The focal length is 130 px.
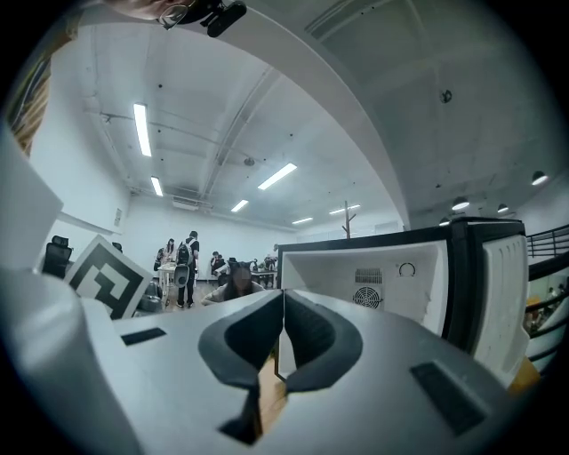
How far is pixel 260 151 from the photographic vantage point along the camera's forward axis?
9.584ft

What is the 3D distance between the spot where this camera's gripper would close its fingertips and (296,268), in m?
0.306

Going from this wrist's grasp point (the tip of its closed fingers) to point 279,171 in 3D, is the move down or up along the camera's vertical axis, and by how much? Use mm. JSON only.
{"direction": "up", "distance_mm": 1087}

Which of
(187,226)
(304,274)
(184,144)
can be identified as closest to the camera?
(304,274)

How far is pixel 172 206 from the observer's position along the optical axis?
413.7 centimetres

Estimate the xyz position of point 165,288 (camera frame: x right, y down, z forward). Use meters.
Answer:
(-3.151, 1.672, 2.656)

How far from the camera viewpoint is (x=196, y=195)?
4.307 m

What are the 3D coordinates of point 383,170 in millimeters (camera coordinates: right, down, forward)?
(1152, -645, 1291)

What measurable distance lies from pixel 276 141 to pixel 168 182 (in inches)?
146.41

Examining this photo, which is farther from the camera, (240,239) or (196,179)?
(240,239)

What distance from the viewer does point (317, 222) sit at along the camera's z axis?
5.825 m

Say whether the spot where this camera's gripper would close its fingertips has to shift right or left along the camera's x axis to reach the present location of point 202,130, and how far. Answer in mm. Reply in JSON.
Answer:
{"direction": "left", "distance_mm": 1562}

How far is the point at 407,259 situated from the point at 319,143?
307.1 centimetres

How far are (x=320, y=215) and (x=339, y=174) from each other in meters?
2.339

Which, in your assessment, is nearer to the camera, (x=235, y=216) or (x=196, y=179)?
(x=196, y=179)

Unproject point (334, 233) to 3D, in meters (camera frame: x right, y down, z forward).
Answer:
(2.000, 0.317, 5.174)

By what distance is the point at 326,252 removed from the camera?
28.0 centimetres

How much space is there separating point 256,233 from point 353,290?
553.3cm

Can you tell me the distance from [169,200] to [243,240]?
3.325 meters

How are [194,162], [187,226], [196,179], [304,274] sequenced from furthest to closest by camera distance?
[187,226], [196,179], [194,162], [304,274]

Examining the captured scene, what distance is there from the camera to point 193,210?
14.389ft

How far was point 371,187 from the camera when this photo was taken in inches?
167.59

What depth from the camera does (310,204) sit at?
590.3 cm

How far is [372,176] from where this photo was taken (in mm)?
3650

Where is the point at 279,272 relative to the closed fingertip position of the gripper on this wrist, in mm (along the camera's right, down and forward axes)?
(-8, 85, 273)

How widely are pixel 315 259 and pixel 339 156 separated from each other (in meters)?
3.403

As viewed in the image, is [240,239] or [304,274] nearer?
[304,274]
